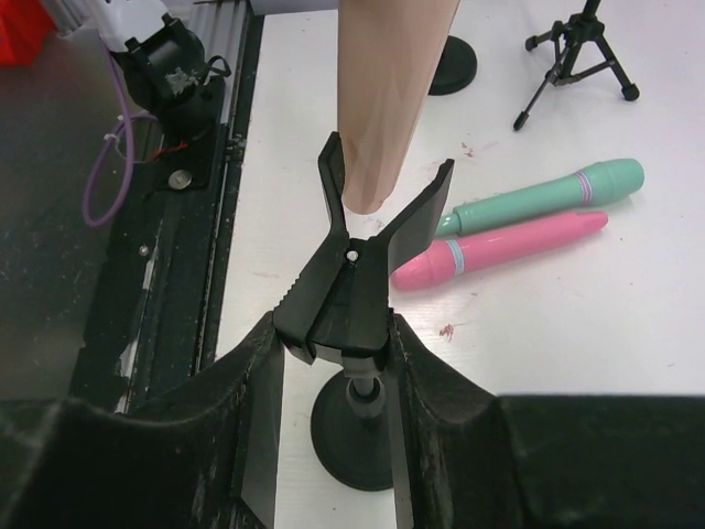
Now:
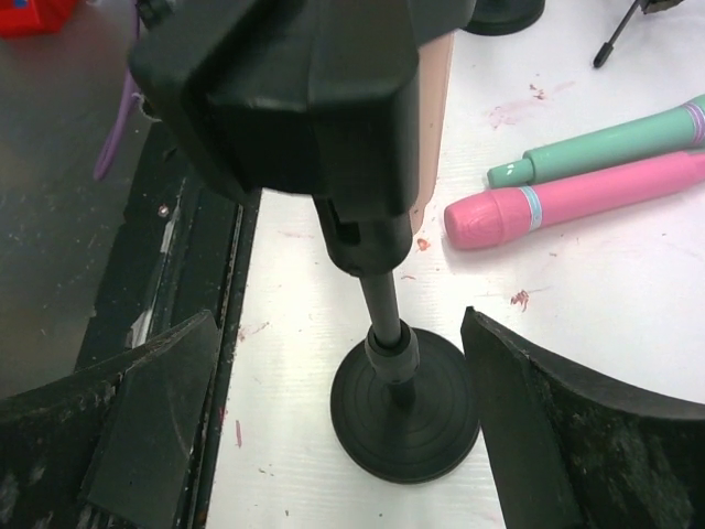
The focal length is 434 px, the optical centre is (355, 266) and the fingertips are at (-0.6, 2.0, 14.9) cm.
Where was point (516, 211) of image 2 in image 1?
[443, 261]
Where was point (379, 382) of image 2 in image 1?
[352, 414]
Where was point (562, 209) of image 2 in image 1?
[480, 259]
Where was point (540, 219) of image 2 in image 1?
[462, 267]
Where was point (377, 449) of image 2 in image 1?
[345, 462]
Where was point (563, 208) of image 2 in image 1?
[481, 258]
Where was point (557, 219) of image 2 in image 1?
[477, 267]
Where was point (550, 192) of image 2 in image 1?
[471, 244]
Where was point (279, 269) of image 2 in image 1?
[249, 304]
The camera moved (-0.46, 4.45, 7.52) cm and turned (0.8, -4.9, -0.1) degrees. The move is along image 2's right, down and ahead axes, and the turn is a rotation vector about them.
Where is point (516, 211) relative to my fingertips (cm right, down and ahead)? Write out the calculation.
Match in image 1: (443, 261)
Lens distortion: small
Without the rotation = (443, 261) rotated by (-0.8, 4.9, 0.1) degrees = (482, 267)
Parallax in y = 267 - 211 = 56 px
Pixels from centre = 267 - 266 = 1 px
Depth = (focal length × move down - pixels from centre × move ahead) / parallax = (434 × 4.45 - 1 × 7.52) / 56 = (1931.3 - 7.52) / 56 = 1923.78 / 56 = 34.4 cm
Right of the camera = (x - centre x) × depth / focal length = (516 - 355) × 34.4 / 434 = 12.8 cm
Down from the camera = (y - centre y) × depth / focal length = (211 - 266) × 34.4 / 434 = -4.4 cm
Offset = (right, down, depth) - fingertips = (12.8, -4.4, 34.4) - (-0.6, 2.0, 14.9) = (13.4, -6.4, 19.5) cm
Between the fingers? no
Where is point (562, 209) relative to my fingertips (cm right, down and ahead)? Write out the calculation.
Match in image 1: (480, 259)
Lens distortion: small
Without the rotation = (480, 259) rotated by (-0.8, 4.9, 0.1) degrees = (521, 265)
Parallax in y = 265 - 209 = 56 px
Pixels from centre = 265 - 266 = -1 px
Depth = (focal length × move down - pixels from centre × move ahead) / parallax = (434 × 4.45 - (-1) × 7.52) / 56 = (1931.3 - (-7.52)) / 56 = 1938.82 / 56 = 34.6 cm
Right of the camera = (x - centre x) × depth / focal length = (562 - 355) × 34.6 / 434 = 16.5 cm
Down from the camera = (y - centre y) × depth / focal length = (209 - 266) × 34.6 / 434 = -4.5 cm
Offset = (right, down, depth) - fingertips = (16.5, -4.5, 34.6) - (-0.6, 2.0, 14.9) = (17.1, -6.5, 19.7) cm
Between the fingers? no
